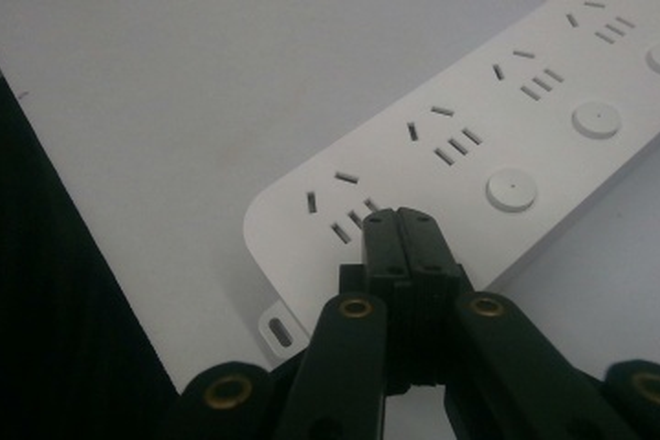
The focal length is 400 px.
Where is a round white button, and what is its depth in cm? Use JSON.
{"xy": [510, 184], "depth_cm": 12.1}
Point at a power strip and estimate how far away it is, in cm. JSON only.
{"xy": [494, 151], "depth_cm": 12.8}
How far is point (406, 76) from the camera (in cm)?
18.8
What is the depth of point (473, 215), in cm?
11.8
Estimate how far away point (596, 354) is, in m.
0.13
